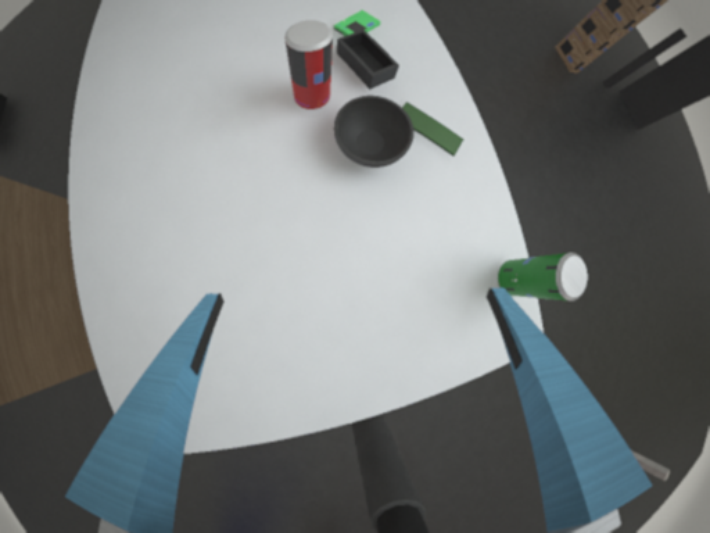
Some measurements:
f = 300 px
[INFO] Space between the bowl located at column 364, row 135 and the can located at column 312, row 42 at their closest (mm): 35
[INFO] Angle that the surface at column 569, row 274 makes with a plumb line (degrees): 89
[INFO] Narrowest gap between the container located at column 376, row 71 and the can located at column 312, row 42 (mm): 52
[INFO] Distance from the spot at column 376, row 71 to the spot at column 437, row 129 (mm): 132
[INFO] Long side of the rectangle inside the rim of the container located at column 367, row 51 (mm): 80
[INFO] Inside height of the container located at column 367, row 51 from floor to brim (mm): 29
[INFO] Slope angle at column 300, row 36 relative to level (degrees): 1
